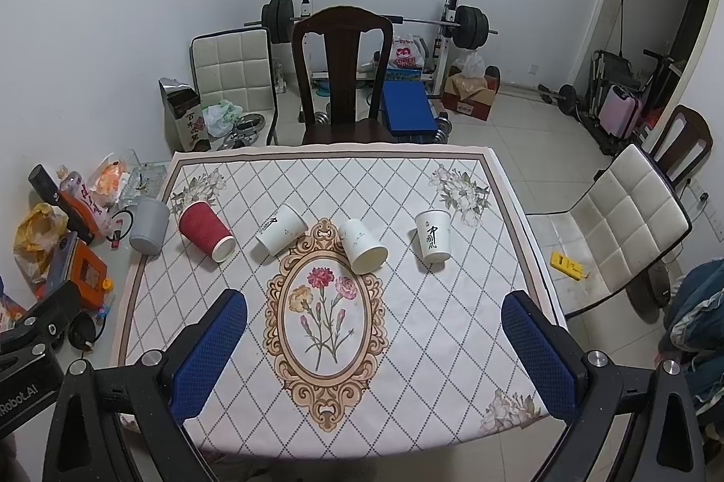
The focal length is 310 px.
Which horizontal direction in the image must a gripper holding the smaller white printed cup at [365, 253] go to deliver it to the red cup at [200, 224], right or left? left
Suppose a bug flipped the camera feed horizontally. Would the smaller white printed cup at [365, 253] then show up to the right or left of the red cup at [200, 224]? left
